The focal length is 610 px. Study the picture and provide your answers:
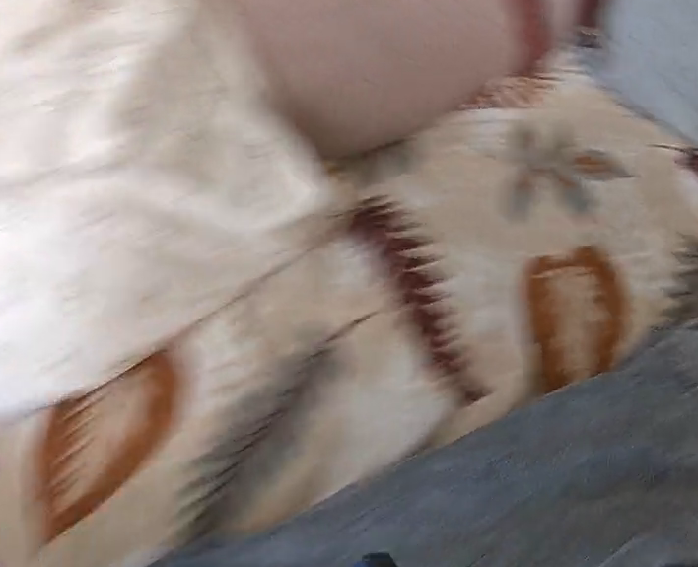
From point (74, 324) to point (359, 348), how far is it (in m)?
0.21

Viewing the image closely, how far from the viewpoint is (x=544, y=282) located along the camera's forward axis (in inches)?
19.33

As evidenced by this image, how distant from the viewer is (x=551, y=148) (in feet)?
2.00

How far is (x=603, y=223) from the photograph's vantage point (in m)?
0.54

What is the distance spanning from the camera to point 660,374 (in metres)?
0.40

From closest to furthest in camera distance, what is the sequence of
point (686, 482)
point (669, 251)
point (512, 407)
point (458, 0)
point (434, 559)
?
1. point (434, 559)
2. point (686, 482)
3. point (512, 407)
4. point (669, 251)
5. point (458, 0)

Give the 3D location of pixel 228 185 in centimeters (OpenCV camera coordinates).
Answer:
(-8.5, -7.2, 43.6)

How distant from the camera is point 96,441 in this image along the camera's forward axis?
15.95 inches

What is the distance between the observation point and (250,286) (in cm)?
49.0

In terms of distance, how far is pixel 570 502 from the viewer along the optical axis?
1.093ft

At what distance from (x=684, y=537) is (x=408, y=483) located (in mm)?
189

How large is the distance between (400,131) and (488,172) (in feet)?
0.34

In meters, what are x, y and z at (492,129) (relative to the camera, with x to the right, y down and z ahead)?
(0.161, -0.167, 0.633)

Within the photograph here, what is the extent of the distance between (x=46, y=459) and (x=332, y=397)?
21.9 centimetres

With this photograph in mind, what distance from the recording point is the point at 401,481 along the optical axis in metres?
0.33

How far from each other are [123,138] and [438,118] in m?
0.37

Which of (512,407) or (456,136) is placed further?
(456,136)

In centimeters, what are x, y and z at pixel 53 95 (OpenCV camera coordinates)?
(-20.5, -14.8, 39.5)

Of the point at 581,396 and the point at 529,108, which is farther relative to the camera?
the point at 529,108

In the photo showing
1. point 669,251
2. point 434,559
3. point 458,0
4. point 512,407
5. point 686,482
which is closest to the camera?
point 434,559

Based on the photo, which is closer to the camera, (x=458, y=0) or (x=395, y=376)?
(x=395, y=376)

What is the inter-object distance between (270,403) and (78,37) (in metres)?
0.32

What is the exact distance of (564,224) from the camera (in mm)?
535
